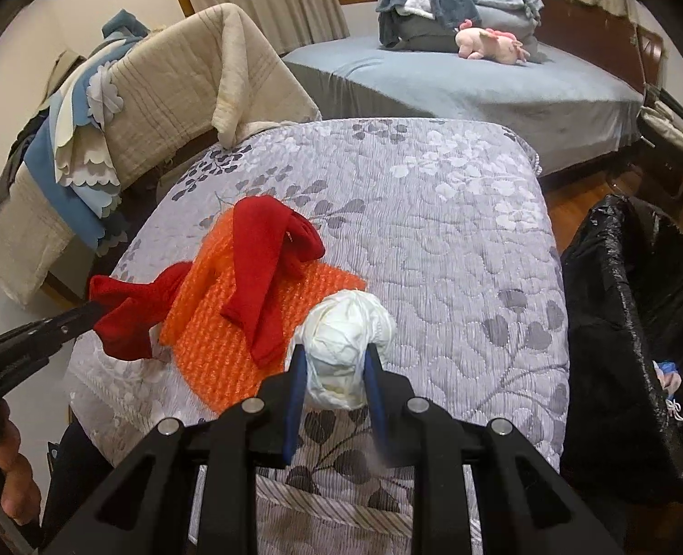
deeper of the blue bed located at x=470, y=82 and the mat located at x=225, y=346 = The blue bed.
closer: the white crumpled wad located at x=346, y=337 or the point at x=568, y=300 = The white crumpled wad located at x=346, y=337.
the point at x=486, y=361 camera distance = 168 millimetres.
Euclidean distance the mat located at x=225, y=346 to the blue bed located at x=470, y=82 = 807 millimetres.
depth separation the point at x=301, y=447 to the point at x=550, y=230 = 55 millimetres.
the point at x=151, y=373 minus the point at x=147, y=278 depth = -82 millimetres.
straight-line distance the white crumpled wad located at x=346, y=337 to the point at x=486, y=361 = 118 millimetres.
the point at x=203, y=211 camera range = 352 millimetres.
